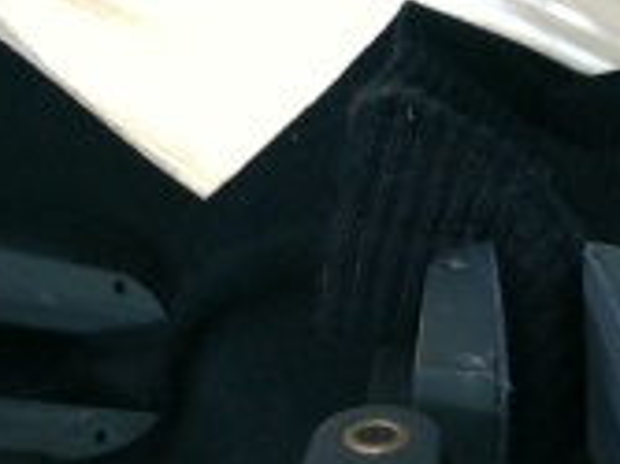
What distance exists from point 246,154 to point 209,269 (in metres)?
0.029

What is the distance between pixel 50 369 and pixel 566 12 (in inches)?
5.77

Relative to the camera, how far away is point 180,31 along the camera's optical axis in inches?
8.48

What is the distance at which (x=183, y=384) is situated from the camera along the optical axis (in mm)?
194

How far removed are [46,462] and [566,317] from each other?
0.120m

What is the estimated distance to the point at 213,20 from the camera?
8.38 inches

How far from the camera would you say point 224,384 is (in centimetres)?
19.0

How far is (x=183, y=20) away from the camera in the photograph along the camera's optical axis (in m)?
0.216

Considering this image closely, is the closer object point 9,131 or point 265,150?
point 265,150

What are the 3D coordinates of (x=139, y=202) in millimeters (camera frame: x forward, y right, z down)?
(208, -40, -7)

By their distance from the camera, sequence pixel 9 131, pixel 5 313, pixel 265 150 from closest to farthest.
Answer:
pixel 5 313 → pixel 265 150 → pixel 9 131

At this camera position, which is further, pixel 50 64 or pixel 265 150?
pixel 50 64

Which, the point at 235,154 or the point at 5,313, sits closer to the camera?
the point at 5,313

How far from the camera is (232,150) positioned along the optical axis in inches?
8.00

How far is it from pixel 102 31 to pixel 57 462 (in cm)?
10.9

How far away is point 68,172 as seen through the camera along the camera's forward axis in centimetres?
21.4

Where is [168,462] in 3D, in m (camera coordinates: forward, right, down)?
(0.191, -0.031, 0.053)

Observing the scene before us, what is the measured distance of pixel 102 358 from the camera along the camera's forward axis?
0.654 ft

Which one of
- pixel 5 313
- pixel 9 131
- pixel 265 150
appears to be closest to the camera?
pixel 5 313

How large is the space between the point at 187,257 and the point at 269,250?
0.022m

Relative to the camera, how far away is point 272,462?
0.598 ft

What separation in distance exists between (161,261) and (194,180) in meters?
0.021

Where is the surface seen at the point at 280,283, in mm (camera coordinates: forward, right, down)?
(188, -6, 12)
